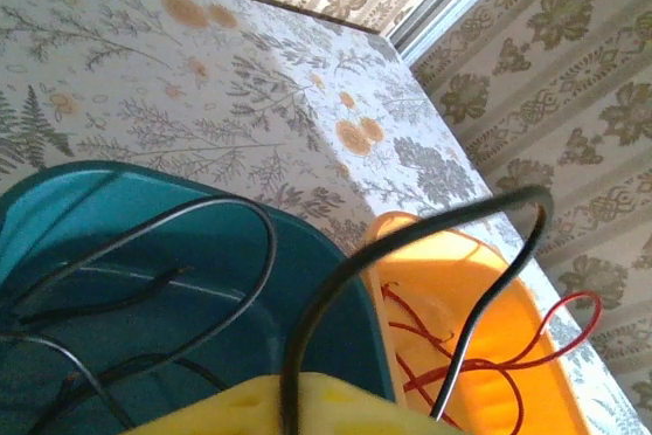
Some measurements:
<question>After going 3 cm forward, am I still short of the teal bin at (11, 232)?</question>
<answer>Yes</answer>
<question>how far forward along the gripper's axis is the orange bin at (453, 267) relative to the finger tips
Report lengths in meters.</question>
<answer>0.209 m</answer>
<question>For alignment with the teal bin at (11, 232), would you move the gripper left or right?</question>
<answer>Left</answer>
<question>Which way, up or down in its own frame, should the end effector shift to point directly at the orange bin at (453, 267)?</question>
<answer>Down</answer>
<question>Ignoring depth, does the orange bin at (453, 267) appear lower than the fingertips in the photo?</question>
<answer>No</answer>
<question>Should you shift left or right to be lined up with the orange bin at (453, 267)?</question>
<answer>Right</answer>
